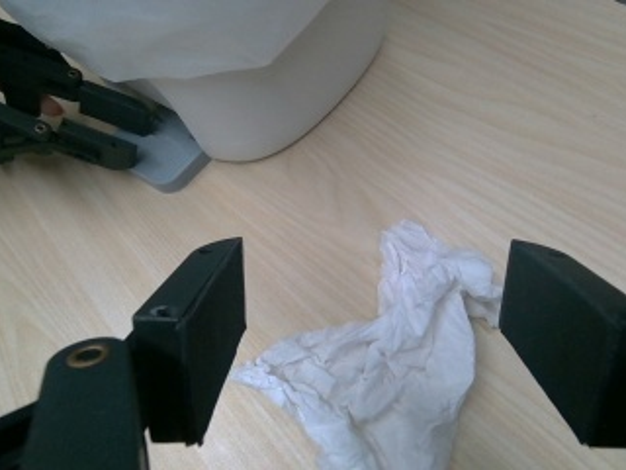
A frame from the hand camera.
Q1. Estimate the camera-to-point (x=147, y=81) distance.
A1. Around 23.3 centimetres.

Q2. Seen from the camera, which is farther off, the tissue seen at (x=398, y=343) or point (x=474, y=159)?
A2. Point (x=474, y=159).

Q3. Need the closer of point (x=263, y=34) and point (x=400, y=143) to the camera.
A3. It looks like point (x=263, y=34) is nearer.

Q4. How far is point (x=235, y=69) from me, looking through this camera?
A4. Somewhere near 19.2 centimetres.

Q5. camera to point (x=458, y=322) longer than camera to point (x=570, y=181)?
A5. No.

